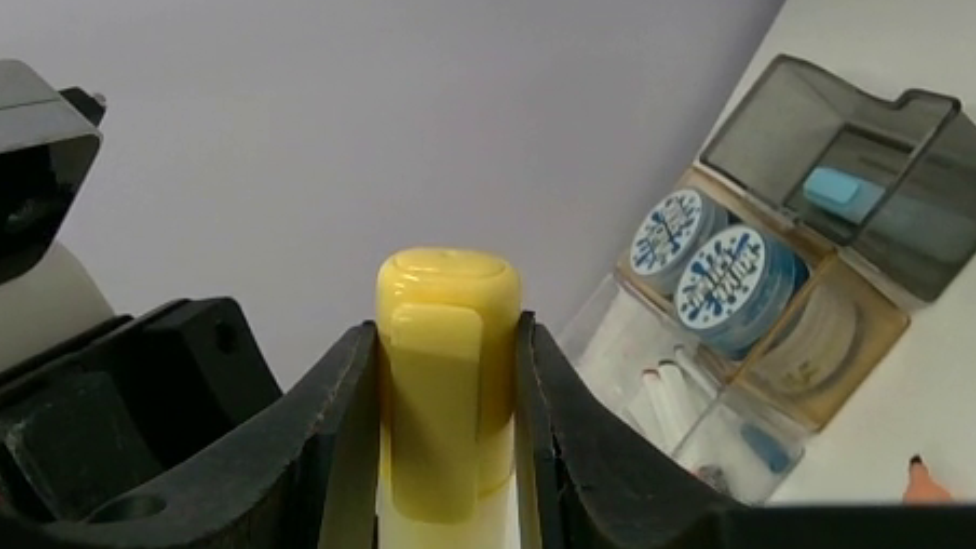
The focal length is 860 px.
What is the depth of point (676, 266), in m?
0.466
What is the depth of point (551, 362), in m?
0.125
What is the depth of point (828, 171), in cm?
48.5
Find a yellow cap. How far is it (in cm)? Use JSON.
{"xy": [448, 308], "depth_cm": 13.5}
